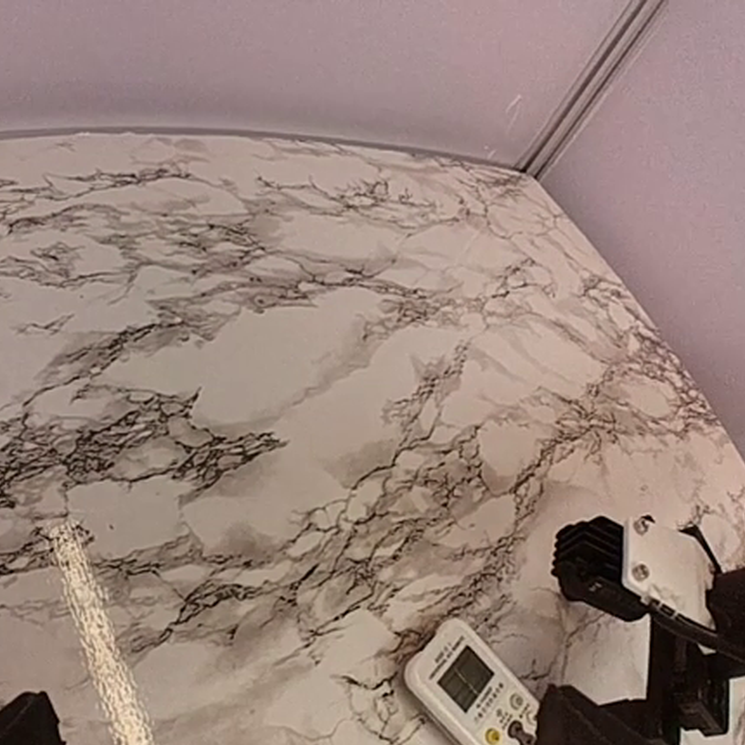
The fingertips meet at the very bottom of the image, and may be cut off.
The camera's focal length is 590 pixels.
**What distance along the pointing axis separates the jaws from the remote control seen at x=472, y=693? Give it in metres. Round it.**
Looks like 0.12 m.

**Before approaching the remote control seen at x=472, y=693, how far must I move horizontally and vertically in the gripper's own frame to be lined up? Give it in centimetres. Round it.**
It's 9 cm right and 14 cm down.

